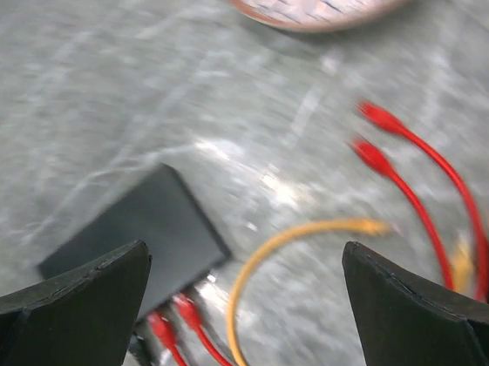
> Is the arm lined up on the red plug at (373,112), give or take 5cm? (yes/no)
No.
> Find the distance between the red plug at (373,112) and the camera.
28.0cm.
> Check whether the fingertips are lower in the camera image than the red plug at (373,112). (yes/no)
Yes.
